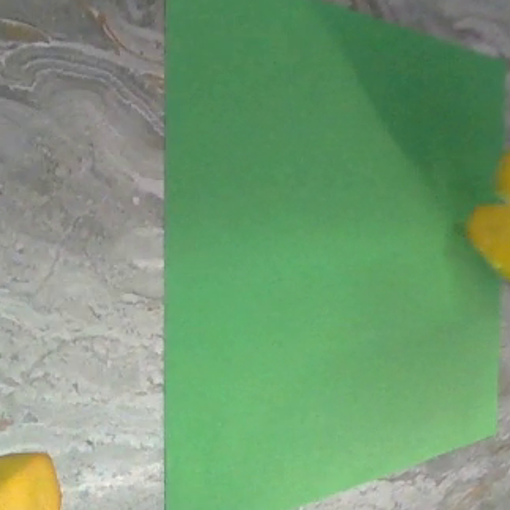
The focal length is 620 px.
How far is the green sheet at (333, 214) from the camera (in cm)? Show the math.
Actual size ≈ 19.6 cm
Edges: (332, 494), (334, 7)
Size in the image = √((334 - 332)² + (494 - 7)²) = 487 px
Distance from the camera = focal length · actual size / size in the image = 620 · 19.6 / 487 = 25.0 cm
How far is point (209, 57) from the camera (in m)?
0.208
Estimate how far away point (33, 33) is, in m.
0.172
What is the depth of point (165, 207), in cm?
20.0
